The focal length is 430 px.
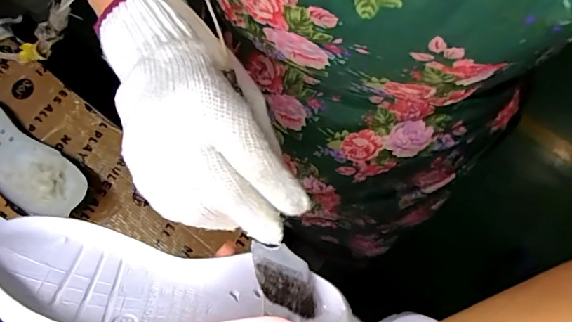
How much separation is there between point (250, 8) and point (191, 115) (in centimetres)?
8.5

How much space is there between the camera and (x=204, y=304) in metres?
0.27

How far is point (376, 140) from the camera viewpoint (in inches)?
14.52

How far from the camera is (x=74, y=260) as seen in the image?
0.27 metres

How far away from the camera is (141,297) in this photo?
25.9 cm

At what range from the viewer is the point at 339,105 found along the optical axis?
34.9 cm

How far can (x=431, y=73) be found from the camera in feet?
0.76

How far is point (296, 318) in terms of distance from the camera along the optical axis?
10.84 inches

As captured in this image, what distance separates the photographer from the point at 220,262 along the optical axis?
0.922ft

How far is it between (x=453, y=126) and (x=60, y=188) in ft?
1.58

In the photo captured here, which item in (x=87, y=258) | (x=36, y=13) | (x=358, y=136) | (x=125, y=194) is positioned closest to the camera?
(x=87, y=258)

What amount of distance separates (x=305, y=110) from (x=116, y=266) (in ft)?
0.62

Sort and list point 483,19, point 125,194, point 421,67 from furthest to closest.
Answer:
point 125,194 > point 421,67 > point 483,19

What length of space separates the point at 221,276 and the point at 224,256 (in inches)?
0.57

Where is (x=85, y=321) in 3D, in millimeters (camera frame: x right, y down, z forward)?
(-117, 93, 236)

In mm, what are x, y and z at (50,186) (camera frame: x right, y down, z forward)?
(-310, 34, 540)

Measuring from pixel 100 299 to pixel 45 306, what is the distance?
31 mm

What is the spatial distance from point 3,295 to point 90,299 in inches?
1.87

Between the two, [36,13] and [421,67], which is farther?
[36,13]

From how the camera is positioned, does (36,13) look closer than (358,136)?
No

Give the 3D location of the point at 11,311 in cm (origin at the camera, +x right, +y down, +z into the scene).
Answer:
(-15.2, 8.3, 22.1)

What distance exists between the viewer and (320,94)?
347 millimetres

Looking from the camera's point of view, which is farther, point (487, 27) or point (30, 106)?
point (30, 106)
